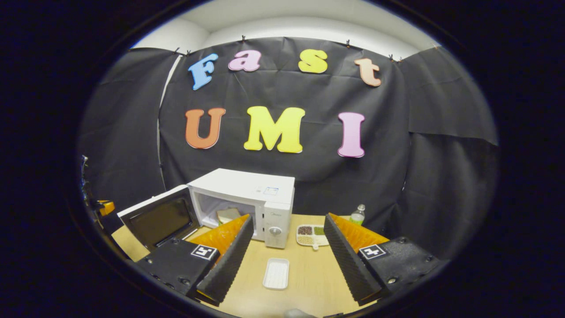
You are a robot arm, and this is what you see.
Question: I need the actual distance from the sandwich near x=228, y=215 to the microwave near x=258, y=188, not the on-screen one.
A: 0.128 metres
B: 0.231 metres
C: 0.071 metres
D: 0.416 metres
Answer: B

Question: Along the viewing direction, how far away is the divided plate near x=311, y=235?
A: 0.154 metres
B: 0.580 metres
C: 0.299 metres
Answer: B

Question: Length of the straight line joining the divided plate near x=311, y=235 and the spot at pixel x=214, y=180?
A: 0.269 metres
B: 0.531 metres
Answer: B

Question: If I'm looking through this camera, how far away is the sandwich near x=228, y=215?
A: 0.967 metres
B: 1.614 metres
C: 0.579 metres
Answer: C

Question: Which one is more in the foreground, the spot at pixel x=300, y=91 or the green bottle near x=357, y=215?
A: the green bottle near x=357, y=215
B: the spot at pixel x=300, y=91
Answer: A

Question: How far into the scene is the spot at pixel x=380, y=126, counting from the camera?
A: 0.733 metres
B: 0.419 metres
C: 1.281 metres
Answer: A

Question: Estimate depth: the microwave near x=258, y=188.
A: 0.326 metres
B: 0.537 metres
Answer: B

